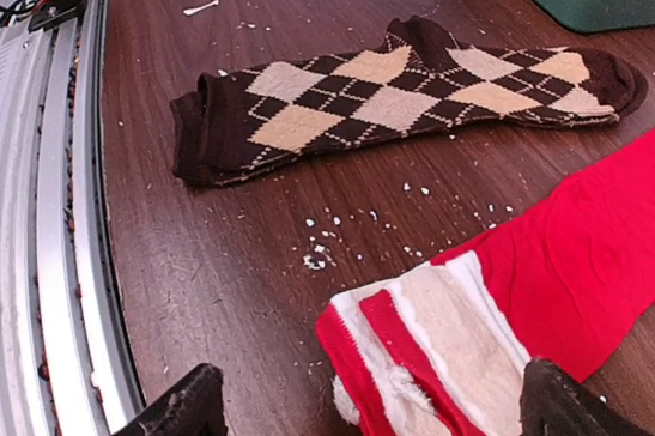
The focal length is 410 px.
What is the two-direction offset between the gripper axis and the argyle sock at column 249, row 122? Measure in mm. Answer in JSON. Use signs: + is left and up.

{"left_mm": 69, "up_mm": 24}

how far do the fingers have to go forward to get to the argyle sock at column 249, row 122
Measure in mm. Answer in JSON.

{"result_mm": 152}

